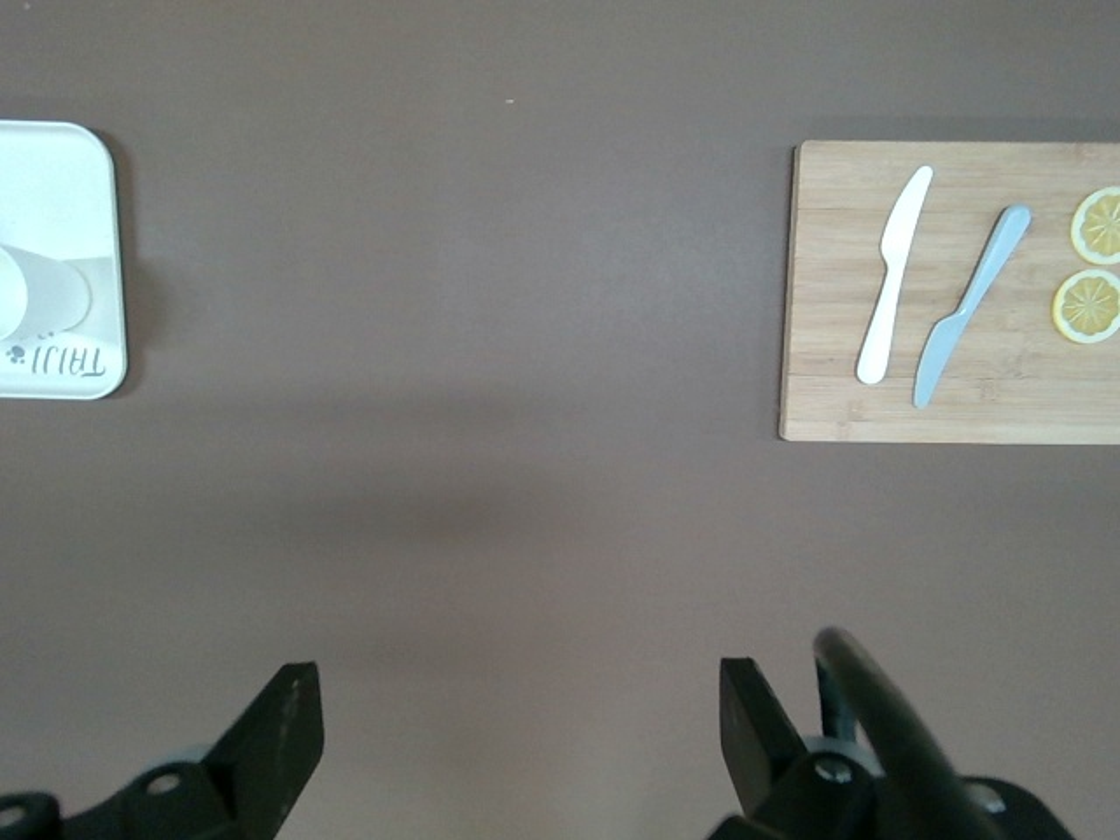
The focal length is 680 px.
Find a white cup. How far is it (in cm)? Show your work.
Pixel: (44, 293)
Endpoints: (45, 258), (45, 333)
Apparent size = 333 − 258 = 75 px
Physical size ≈ 5.7 cm
Distance = focal length × physical size ÷ apparent size = 680 × 5.7 ÷ 75 = 51.7 cm
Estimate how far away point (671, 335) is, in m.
0.560
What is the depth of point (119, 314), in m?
0.557
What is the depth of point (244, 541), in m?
0.589
